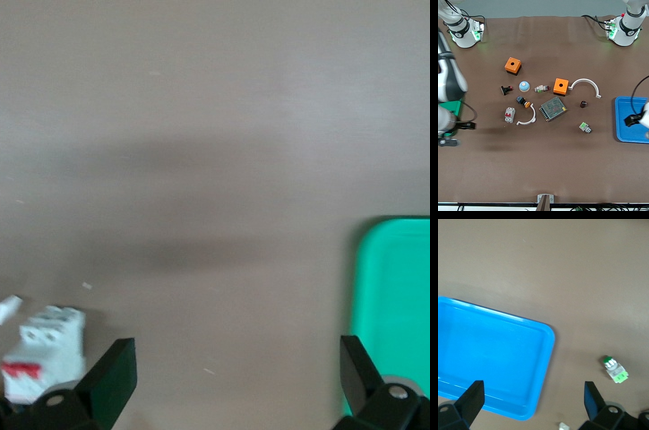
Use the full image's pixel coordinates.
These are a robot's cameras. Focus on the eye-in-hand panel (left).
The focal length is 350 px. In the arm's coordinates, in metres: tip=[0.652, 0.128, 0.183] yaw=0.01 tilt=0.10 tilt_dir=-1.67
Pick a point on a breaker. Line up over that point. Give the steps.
Breaker: at (45, 354)
Where the gripper would land: (250, 236)
Gap right in the image ≈ -0.187 m
Gap up in the image ≈ -0.093 m
Image right, in the arm's axes = (cos(yaw), sin(yaw)) = (cos(0.01), sin(0.01)) = (1.000, 0.010)
Image up, in the arm's axes = (-sin(yaw), cos(yaw)) = (-0.010, 1.000)
Move = gap right × image right + gap up × image up = -0.187 × (1.000, 0.010) + (-0.093) × (-0.010, 1.000) = (-0.186, -0.095) m
Target = tip + move = (0.652, 0.128) + (-0.186, -0.095) = (0.466, 0.033) m
Distance to move = √((-0.186)² + (-0.095)²) = 0.209 m
Lined up already (within 0.02 m)? 0.209 ≥ 0.02, so no
